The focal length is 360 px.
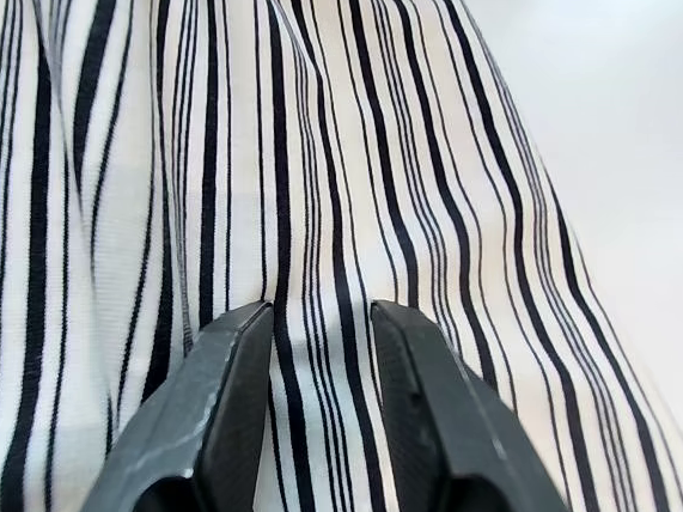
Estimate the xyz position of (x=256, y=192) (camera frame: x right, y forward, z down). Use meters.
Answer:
(-0.024, 0.105, -0.018)

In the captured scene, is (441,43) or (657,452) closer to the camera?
(657,452)

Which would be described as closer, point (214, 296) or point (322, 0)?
point (214, 296)

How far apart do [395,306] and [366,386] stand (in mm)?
25

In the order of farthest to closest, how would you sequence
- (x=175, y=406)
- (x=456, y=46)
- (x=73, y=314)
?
(x=456, y=46), (x=73, y=314), (x=175, y=406)

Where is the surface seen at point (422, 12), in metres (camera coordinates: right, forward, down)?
(0.031, 0.150, -0.093)

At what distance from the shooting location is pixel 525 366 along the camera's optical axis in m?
0.112

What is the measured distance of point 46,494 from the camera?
0.203ft

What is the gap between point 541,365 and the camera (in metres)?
0.113

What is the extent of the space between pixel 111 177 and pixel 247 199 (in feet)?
0.107

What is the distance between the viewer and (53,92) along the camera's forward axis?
91 millimetres

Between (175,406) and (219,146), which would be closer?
(175,406)

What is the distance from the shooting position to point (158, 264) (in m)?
0.085

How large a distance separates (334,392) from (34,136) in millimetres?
102

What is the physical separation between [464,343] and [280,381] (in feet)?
0.184

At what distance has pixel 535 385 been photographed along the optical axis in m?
0.109

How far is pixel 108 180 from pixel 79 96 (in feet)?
0.068

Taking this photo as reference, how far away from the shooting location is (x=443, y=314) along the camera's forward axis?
0.366ft

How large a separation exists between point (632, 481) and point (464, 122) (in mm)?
125

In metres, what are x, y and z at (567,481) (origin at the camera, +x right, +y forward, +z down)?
(0.064, 0.099, 0.063)

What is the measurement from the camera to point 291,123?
117 millimetres

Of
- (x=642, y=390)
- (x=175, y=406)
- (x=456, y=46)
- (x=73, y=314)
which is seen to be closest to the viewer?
(x=175, y=406)

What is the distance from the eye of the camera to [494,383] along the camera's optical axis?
10.7 centimetres
